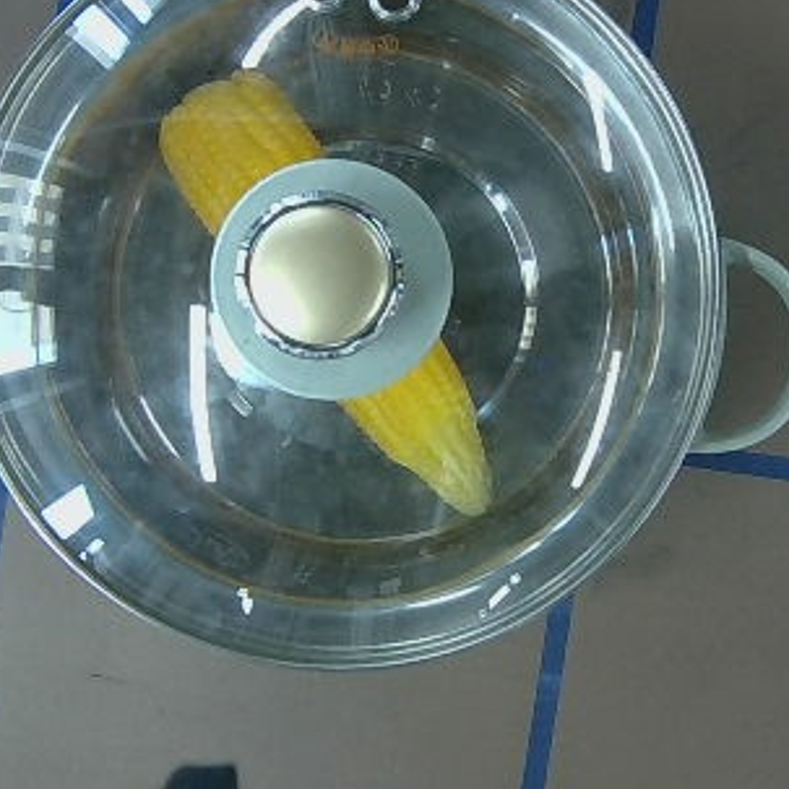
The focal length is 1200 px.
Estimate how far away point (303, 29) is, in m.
0.407
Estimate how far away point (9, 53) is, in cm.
50.8
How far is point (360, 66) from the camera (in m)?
0.419
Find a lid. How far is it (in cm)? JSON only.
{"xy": [542, 167], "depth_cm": 42.5}
